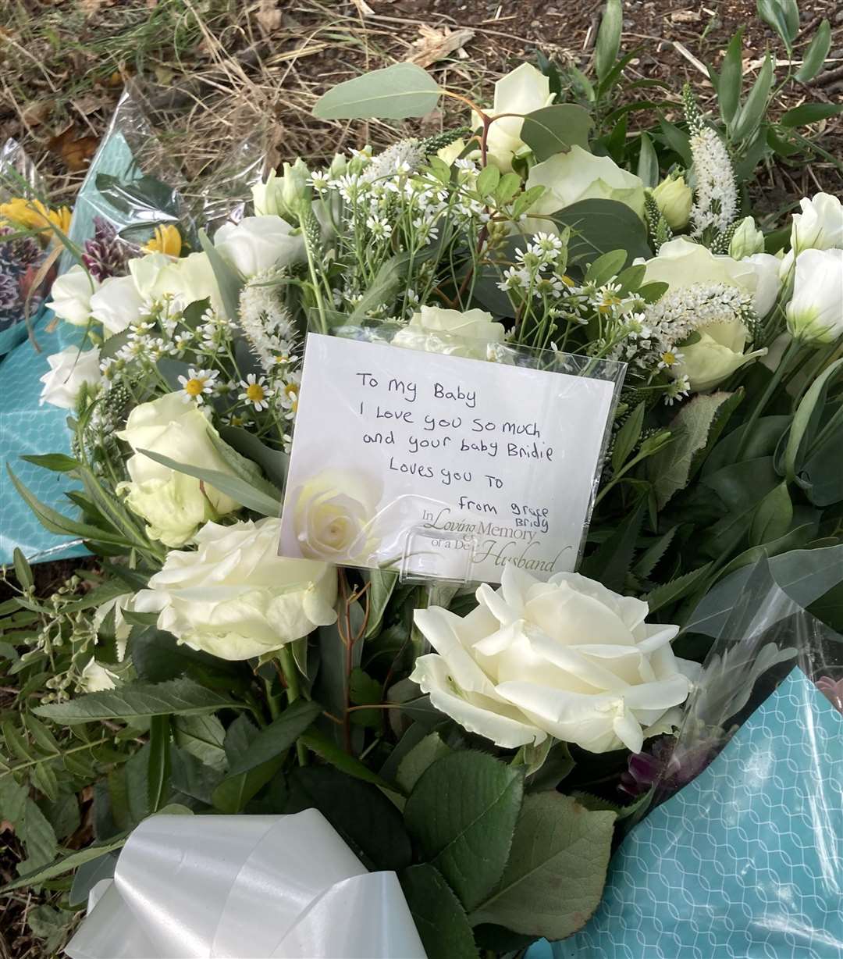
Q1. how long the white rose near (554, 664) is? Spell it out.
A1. eighty-eight millimetres

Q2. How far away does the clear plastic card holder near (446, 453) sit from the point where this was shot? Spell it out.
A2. four hundred eighty-two millimetres

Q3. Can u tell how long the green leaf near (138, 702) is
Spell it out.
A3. seventy-nine millimetres

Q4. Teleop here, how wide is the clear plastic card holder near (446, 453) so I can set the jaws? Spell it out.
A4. one hundred fifteen millimetres

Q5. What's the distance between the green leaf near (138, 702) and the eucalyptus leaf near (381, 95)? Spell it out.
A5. two hundred eighty-two millimetres

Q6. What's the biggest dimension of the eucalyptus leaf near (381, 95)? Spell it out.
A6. fifty-six millimetres

